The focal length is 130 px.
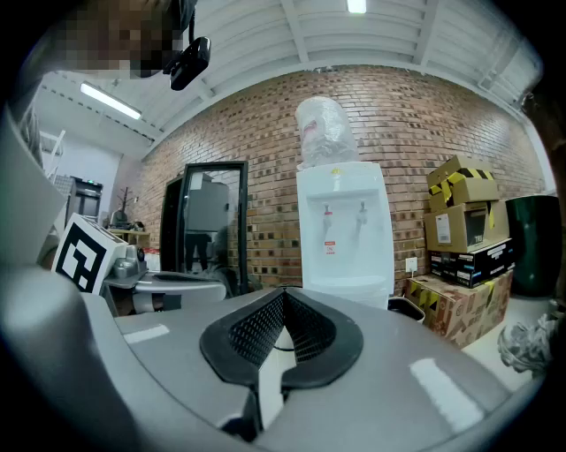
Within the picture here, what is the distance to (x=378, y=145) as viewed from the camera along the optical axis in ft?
2.503

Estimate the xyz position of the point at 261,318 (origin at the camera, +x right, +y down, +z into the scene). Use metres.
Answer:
(-0.015, 0.059, 0.071)

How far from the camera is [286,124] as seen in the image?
98.6cm

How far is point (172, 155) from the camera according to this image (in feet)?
4.935

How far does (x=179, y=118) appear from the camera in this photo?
158.4 centimetres

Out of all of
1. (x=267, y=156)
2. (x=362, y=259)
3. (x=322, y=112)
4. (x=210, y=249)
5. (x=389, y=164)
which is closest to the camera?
(x=362, y=259)

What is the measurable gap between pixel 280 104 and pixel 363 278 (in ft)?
4.949

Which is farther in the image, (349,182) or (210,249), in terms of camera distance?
(210,249)

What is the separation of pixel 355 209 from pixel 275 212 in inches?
23.17

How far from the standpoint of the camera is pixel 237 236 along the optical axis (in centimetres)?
65.0

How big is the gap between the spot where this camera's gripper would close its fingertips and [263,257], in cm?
83.4

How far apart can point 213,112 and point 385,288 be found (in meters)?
2.323

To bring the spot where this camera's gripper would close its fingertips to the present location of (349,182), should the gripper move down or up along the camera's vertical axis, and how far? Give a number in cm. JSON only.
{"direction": "up", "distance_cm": 18.6}

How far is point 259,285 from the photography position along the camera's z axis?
84.0 centimetres

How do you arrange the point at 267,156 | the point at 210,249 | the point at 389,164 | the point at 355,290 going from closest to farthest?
the point at 355,290
the point at 210,249
the point at 389,164
the point at 267,156

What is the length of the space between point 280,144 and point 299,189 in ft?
2.432

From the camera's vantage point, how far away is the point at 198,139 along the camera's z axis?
1.328 m

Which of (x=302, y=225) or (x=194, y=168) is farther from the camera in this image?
(x=194, y=168)

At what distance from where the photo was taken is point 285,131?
3.211 ft

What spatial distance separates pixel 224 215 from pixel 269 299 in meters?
0.671

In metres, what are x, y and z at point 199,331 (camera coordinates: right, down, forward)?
(-0.037, 0.047, 0.042)

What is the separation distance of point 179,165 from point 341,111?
73.30 inches

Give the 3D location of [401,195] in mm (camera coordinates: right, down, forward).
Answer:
(762, -180, 695)

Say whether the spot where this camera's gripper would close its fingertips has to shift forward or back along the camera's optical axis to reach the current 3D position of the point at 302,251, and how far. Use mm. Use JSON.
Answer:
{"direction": "forward", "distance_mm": 319}

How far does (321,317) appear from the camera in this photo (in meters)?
0.063

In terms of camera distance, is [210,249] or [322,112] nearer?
[322,112]

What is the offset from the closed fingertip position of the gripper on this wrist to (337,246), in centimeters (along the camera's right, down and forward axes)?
(18.1, 2.6, 31.5)
